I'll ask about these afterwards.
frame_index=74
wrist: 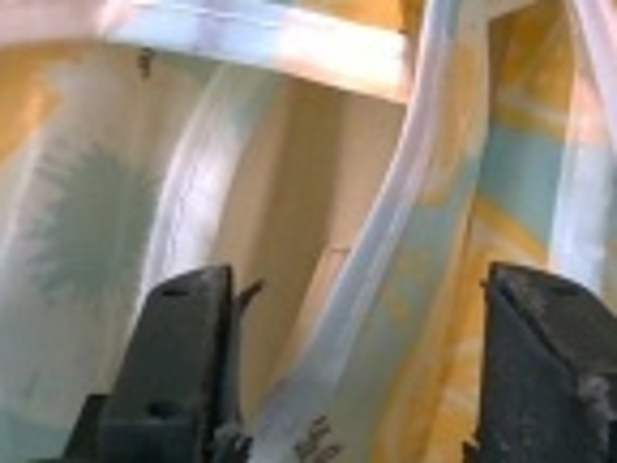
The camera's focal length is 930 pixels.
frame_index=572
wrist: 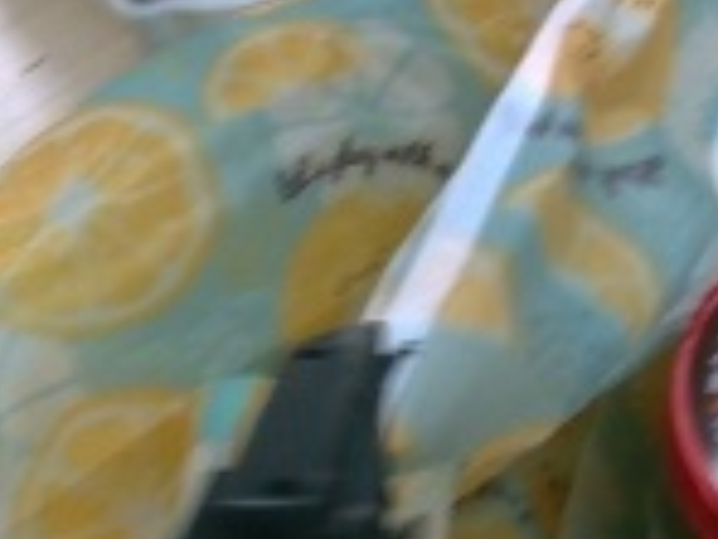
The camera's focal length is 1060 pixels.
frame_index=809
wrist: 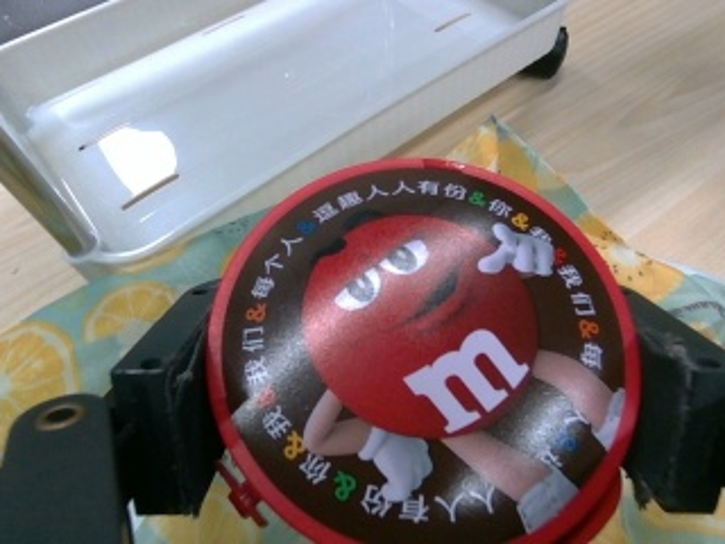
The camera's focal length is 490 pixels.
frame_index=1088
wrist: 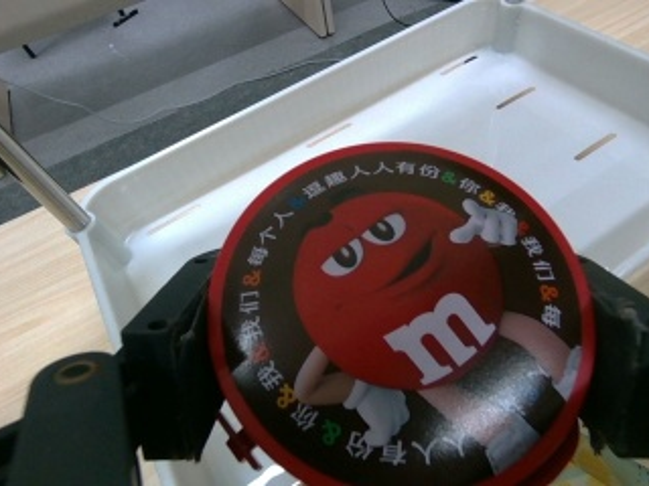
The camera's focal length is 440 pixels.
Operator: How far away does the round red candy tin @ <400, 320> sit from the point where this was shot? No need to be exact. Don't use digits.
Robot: seventy-four millimetres
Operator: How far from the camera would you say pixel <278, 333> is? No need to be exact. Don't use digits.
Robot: seventy-five millimetres
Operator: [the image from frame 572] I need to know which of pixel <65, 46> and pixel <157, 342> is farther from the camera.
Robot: pixel <65, 46>
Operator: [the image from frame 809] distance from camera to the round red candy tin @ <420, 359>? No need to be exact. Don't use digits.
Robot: seventy-four millimetres
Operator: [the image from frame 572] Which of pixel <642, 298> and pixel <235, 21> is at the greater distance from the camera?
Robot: pixel <235, 21>
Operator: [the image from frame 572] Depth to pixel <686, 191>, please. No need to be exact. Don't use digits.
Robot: one hundred eighty-nine millimetres
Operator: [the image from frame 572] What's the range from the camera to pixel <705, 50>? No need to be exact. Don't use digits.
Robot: two hundred millimetres
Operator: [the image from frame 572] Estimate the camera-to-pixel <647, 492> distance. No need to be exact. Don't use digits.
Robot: one hundred ninety-eight millimetres
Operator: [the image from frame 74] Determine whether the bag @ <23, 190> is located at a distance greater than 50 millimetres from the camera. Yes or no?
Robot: yes
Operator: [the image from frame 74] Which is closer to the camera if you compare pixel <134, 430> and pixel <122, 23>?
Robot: pixel <134, 430>
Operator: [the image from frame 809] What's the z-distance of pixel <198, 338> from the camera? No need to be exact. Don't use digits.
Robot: seventy-nine millimetres
